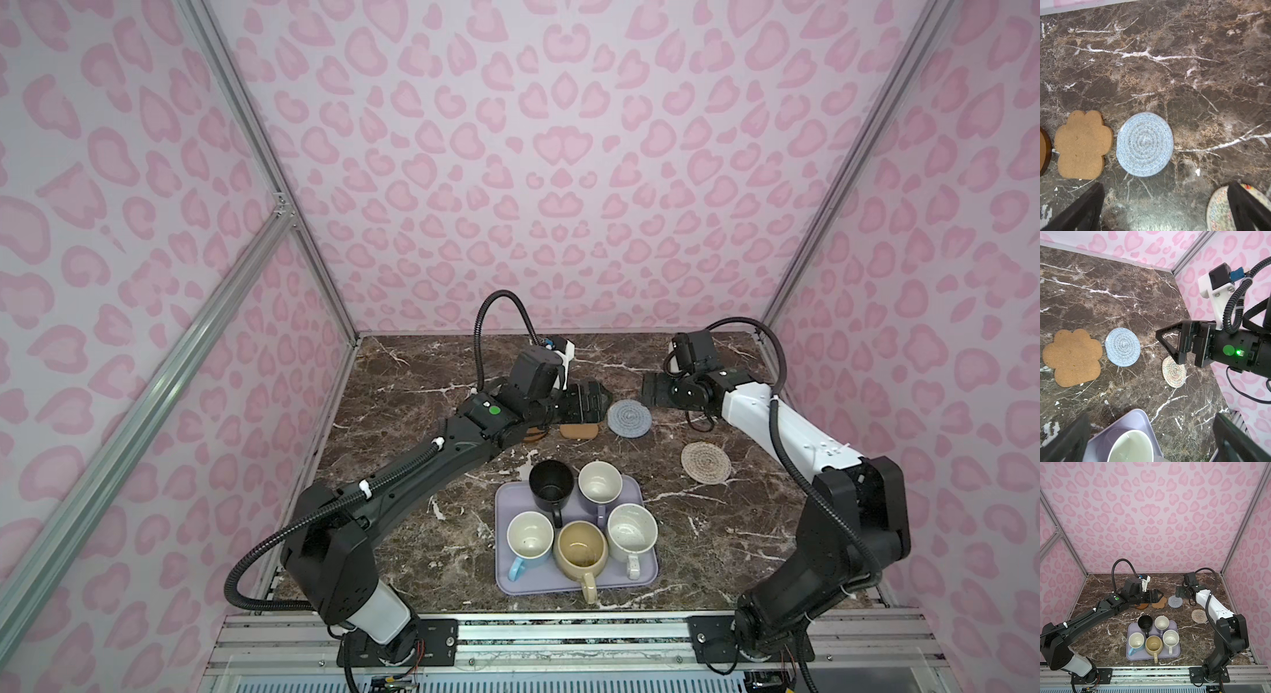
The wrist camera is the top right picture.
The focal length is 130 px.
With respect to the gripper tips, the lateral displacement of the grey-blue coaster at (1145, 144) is 3.3 cm left.
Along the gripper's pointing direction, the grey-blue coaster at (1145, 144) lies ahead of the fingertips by 12.5 cm.
